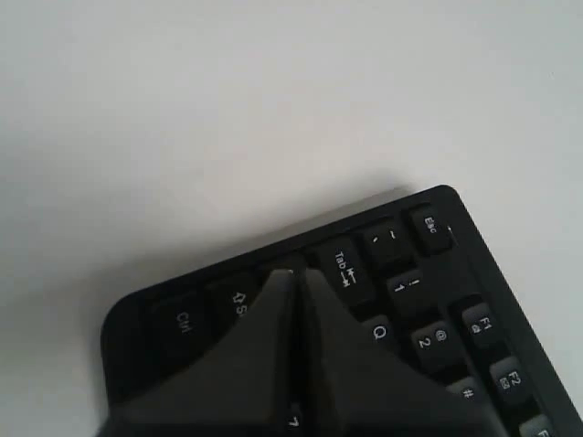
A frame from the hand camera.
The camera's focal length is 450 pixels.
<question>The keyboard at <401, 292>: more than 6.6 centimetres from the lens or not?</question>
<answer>yes</answer>
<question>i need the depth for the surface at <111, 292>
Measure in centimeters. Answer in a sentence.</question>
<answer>The camera sees the surface at <111, 292> at a depth of 16.1 centimetres.</answer>
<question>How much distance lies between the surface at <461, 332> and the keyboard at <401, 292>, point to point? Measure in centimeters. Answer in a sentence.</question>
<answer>The 3D distance between the surface at <461, 332> and the keyboard at <401, 292> comes to 2.4 centimetres.</answer>
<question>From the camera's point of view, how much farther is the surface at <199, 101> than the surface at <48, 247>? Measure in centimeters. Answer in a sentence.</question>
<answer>How much farther the surface at <199, 101> is than the surface at <48, 247> from the camera: 3.1 centimetres.</answer>
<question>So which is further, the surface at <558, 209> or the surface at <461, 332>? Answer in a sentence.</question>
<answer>Of the surface at <558, 209> and the surface at <461, 332>, the one with the larger depth is the surface at <558, 209>.</answer>
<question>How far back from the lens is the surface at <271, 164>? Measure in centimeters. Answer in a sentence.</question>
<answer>The camera is separated from the surface at <271, 164> by 18.9 centimetres.</answer>
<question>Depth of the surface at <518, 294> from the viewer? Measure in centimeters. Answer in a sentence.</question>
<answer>Measured from the camera, the surface at <518, 294> is 18.7 centimetres away.</answer>
